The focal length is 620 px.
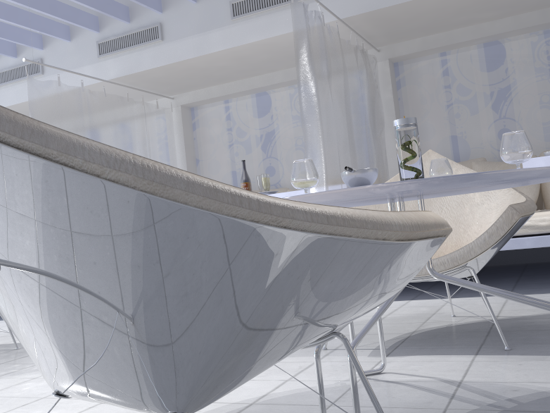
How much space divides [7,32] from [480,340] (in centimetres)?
498

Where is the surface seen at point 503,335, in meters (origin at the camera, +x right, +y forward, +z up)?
(0.75, 2.10, -0.42)

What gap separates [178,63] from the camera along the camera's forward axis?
5355 mm

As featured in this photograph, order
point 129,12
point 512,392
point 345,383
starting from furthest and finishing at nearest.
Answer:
point 129,12 > point 345,383 > point 512,392

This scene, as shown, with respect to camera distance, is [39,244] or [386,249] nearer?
[39,244]

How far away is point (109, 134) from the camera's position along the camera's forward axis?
544 centimetres

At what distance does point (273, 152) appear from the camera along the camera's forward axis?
625 centimetres

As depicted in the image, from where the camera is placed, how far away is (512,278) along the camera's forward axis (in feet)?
13.7

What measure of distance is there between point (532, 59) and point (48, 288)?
5.22 metres

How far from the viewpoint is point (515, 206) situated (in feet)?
6.72

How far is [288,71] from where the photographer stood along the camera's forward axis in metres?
5.95

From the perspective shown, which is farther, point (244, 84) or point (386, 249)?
point (244, 84)

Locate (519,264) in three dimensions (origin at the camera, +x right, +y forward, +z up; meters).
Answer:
(1.94, 5.07, -0.46)

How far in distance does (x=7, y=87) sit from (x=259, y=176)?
2960 mm

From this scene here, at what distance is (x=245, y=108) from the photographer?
6368 mm

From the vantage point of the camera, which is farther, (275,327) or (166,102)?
(166,102)

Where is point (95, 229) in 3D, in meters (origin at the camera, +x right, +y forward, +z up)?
(-0.22, 0.77, -0.03)

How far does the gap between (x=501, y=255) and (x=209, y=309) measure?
480cm

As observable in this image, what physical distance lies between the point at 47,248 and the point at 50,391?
60.1 inches

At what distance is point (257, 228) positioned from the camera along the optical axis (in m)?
0.75

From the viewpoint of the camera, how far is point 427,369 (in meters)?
1.93

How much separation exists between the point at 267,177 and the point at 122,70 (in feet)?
5.70

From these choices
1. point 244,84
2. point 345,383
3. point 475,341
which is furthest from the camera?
point 244,84
